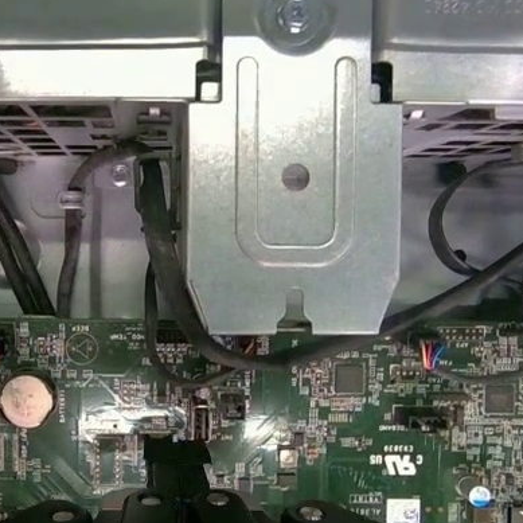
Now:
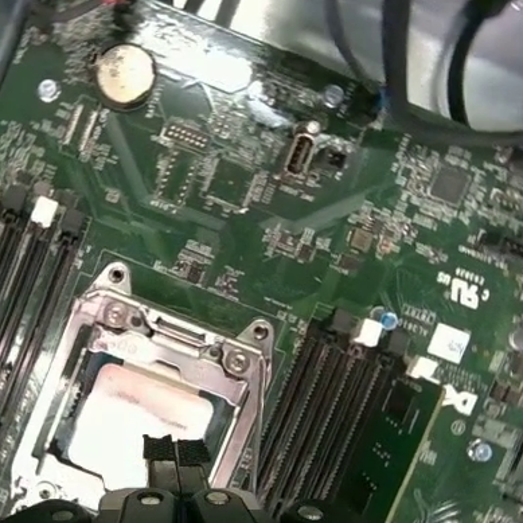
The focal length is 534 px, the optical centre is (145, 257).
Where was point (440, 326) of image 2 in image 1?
[389, 501]
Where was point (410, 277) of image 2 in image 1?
[345, 470]
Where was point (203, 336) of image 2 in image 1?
out of view
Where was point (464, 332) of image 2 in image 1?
[413, 499]
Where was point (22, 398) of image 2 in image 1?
out of view
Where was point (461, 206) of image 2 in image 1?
[367, 391]
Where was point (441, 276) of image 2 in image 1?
[373, 458]
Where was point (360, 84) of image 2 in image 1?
hidden
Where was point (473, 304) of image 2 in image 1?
[412, 471]
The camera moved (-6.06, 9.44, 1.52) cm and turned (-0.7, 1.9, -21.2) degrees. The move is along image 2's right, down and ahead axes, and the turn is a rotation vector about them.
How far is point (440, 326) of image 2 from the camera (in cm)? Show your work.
In image 1: (389, 501)
Lens distortion: small
Without the rotation = (389, 501) rotated by (0.7, -1.9, 21.2) degrees = (266, 558)
Parallax in y = 558 - 326 = 232 px
Pixels from centre = 558 - 257 = 301 px
Depth = (focal length × move down - pixels from centre × move ahead) / parallax = (534 × 9.44 - 301 × 1.52) / 232 = (5040.96 - 457.52) / 232 = 4583.44 / 232 = 19.8 cm
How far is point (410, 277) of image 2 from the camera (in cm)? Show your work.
In image 1: (345, 470)
Lens distortion: small
Without the rotation = (345, 470) rotated by (0.7, -1.9, 21.2) degrees = (237, 514)
Parallax in y = 514 - 277 = 237 px
Pixels from centre = 514 - 257 = 257 px
Depth = (focal length × move down - pixels from centre × move ahead) / parallax = (534 × 9.44 - 257 × 1.52) / 237 = (5040.96 - 390.64) / 237 = 4650.32 / 237 = 19.6 cm
